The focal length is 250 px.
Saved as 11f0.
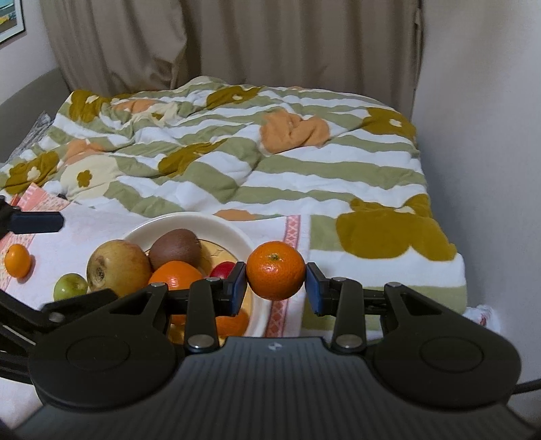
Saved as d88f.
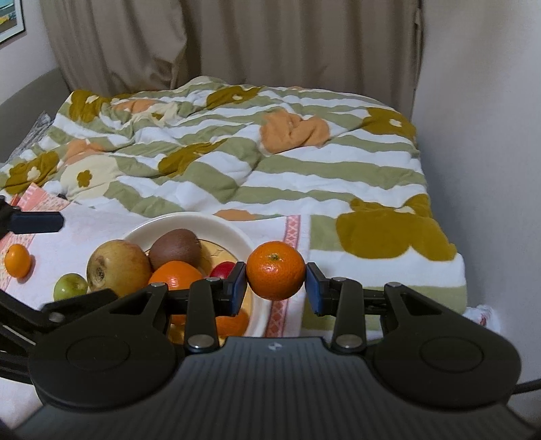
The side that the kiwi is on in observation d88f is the left.
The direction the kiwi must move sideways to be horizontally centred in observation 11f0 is right.
